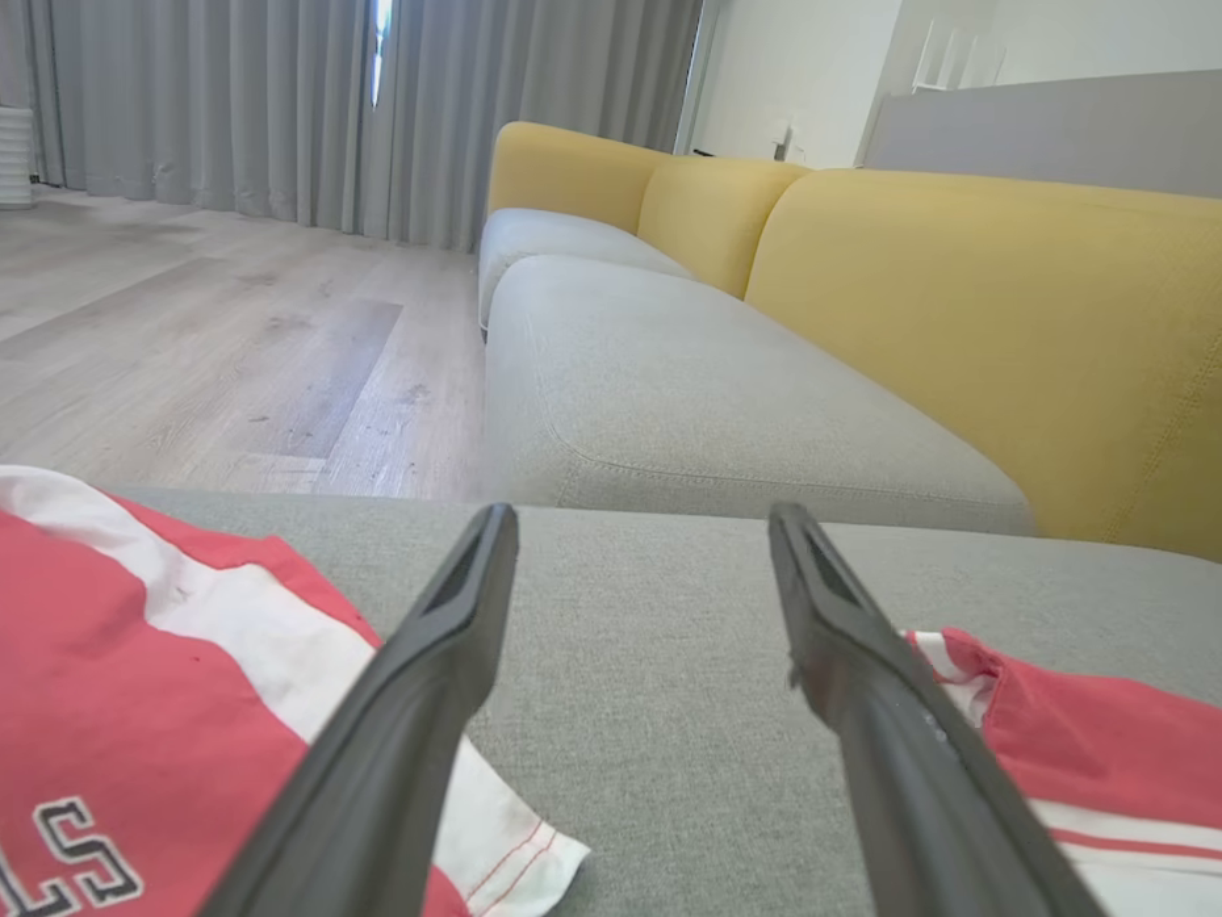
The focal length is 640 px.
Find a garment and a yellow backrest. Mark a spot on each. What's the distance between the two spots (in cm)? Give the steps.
Garment: at (80, 662), depth: about 16.7 cm
Yellow backrest: at (1143, 336), depth: about 64.8 cm
Difference in the image plane: about 69.9 cm
Depth difference = 64.8 - 16.7 = 48.1 cm
Distance = sqrt(difference in the image plane^2 + depth difference^2) = sqrt(69.9^2 + 48.1^2) = 84.9 cm
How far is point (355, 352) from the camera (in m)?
1.64
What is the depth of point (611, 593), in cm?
29.7
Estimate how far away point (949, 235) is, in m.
0.95
